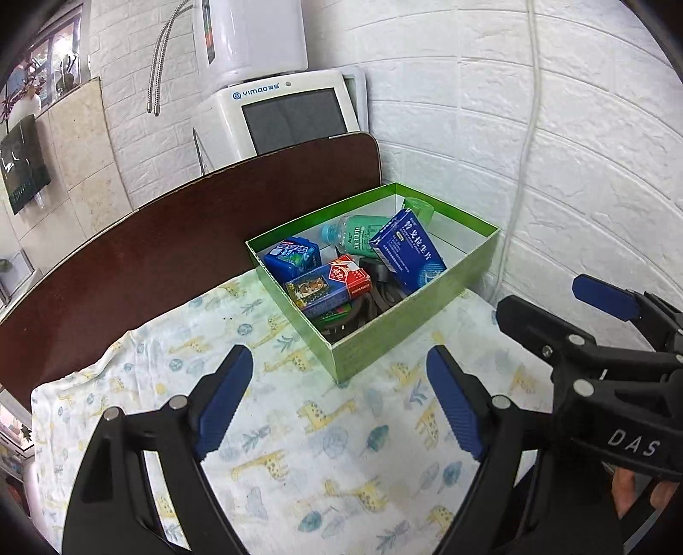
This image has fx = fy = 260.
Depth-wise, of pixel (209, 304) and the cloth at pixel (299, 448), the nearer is the cloth at pixel (299, 448).
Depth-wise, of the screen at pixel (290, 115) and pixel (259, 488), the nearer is pixel (259, 488).
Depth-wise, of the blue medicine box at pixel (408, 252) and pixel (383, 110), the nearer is the blue medicine box at pixel (408, 252).
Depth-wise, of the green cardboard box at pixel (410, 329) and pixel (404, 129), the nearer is the green cardboard box at pixel (410, 329).
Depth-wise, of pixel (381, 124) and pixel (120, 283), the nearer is pixel (120, 283).
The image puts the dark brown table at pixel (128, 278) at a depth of 9.4 inches.
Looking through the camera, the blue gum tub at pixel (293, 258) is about 12.1 inches away.
